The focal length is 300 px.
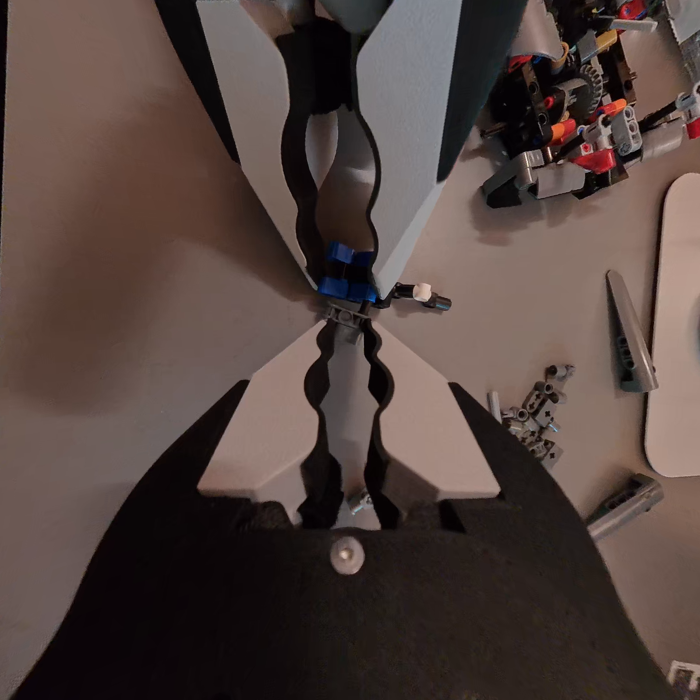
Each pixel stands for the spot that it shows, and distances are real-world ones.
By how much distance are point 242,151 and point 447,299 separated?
125 millimetres

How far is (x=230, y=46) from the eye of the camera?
84 mm

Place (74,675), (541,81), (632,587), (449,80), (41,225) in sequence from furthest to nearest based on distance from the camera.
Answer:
(632,587), (541,81), (41,225), (449,80), (74,675)

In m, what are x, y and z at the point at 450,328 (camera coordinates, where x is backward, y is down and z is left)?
(-0.181, -0.013, -0.062)

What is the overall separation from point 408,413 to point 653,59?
12.84 inches

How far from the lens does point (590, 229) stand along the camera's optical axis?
0.667 ft

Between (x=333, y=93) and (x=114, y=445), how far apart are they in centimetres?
18.0

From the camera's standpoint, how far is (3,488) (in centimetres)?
13.1

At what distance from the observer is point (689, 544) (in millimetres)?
236

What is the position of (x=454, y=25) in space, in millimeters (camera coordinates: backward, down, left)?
(-68, -74, -24)

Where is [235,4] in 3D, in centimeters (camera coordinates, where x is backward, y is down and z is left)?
(-7.7, -8.9, 2.9)

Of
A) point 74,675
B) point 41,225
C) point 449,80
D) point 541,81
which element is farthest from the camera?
point 541,81

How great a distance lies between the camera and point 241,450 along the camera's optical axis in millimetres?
71

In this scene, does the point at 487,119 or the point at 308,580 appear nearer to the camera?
the point at 308,580

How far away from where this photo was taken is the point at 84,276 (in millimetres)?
136

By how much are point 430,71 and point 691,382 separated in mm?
301

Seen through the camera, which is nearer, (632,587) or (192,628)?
(192,628)

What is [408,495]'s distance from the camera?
0.228 ft

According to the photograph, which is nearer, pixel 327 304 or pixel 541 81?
pixel 327 304

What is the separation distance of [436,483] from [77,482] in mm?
166

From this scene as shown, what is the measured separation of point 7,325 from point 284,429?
5.74 inches

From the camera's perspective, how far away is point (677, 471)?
0.225 meters

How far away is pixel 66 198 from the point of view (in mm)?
134
